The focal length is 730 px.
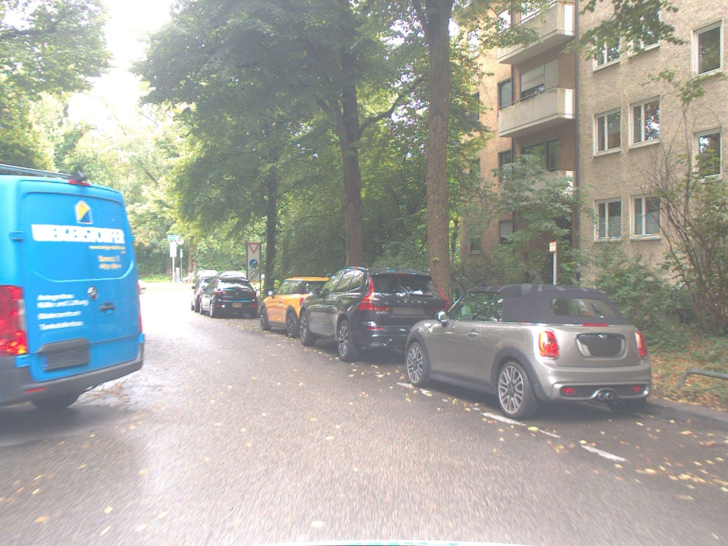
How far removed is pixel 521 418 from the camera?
26.1ft

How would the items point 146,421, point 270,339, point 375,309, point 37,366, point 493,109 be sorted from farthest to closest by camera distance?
point 493,109 → point 270,339 → point 375,309 → point 146,421 → point 37,366

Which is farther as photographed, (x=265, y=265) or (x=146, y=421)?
(x=265, y=265)

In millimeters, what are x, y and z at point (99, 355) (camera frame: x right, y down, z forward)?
(-2537, 751, 7045)

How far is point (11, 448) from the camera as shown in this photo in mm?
6272

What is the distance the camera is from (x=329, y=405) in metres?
8.73

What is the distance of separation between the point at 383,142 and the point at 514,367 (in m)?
18.5

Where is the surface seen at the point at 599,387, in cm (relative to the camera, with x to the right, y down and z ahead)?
(252, 117, 786)

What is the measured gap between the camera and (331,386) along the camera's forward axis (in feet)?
32.8

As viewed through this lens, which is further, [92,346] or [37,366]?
[92,346]

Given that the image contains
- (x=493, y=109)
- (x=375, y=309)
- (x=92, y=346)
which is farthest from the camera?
(x=493, y=109)

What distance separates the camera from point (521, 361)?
8037 millimetres

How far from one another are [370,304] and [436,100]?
21.2 feet

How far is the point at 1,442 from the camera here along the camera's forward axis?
650 centimetres

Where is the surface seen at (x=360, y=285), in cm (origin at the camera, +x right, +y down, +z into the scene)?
(-6, 21, 1260)

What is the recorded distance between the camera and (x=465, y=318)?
960 cm

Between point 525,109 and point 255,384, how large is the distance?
2055cm

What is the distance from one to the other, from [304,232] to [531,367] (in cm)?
2101

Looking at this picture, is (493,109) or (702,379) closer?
(702,379)

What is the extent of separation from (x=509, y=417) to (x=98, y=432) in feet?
14.0

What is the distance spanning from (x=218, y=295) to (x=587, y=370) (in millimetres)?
20325

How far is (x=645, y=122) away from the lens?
22.6 m

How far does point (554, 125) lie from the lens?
89.5ft
